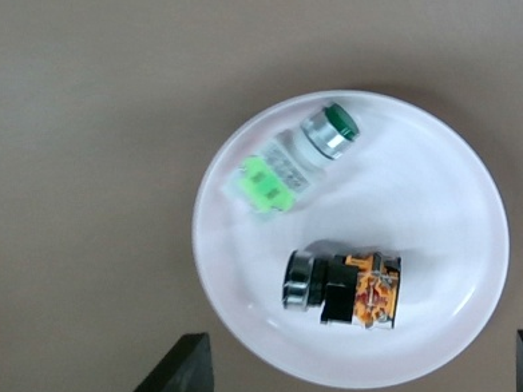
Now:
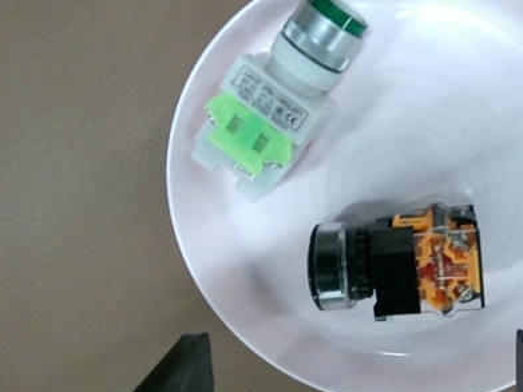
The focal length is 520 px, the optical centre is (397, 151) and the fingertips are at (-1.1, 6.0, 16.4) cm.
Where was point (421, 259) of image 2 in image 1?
[359, 289]
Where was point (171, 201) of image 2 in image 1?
[195, 211]
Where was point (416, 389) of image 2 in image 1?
[334, 374]
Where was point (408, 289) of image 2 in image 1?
[347, 307]
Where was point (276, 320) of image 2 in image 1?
[247, 307]
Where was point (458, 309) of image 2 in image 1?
[375, 326]
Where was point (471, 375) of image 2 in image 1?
[373, 371]
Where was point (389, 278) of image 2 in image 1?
[336, 298]
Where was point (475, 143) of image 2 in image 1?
[411, 219]
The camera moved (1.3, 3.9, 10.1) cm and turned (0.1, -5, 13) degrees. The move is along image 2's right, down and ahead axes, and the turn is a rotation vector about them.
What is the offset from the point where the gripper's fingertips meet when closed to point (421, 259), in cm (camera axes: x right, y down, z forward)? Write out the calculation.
Match in image 1: (359, 289)
Lens distortion: small
With the camera's turn undone = (359, 289) rotated by (-0.1, 5, -13) degrees = (436, 290)
Disparity in y = 290 − 259 = 31 px
Pixels from centre = 290 − 151 = 139 px
Depth = (focal length × move down − pixels from centre × move ahead) ÷ disparity = (520 × 3.9 − 139 × 10.1) ÷ 31 = (2028 − 1403.9) ÷ 31 = 624.1 ÷ 31 = 20.1 cm
Right of the camera = (x − centre x) × depth ÷ focal length = (421 − 397) × 20.1 ÷ 520 = 0.9 cm
Down from the camera = (y − centre y) × depth ÷ focal length = (259 − 151) × 20.1 ÷ 520 = 4.2 cm
From the fingertips = (right, down, depth) − fingertips = (0.9, 4.2, 20.1) − (-1.1, 6.0, 16.4) = (2.0, -1.8, 3.7) cm
Between the fingers? no
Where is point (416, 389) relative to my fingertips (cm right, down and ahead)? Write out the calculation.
Match in image 1: (334, 374)
Lens distortion: small
With the camera's turn undone = (334, 374) rotated by (-0.1, 5, -13) degrees = (431, 378)
Disparity in x = 431 − 416 = 15 px
Pixels from centre = 431 − 397 = 34 px
Depth = (focal length × move right − pixels from centre × move ahead) ÷ disparity = (520 × 1.3 − 34 × 10.1) ÷ 15 = (676 − 343.4) ÷ 15 = 332.6 ÷ 15 = 22.2 cm
Right of the camera = (x − centre x) × depth ÷ focal length = (416 − 397) × 22.2 ÷ 520 = 0.8 cm
Down from the camera = (y − centre y) × depth ÷ focal length = (389 − 151) × 22.2 ÷ 520 = 10.2 cm
From the fingertips = (right, down, depth) − fingertips = (0.8, 10.2, 22.2) − (-1.1, 6.0, 16.4) = (1.9, 4.2, 5.8) cm
Between the fingers? no
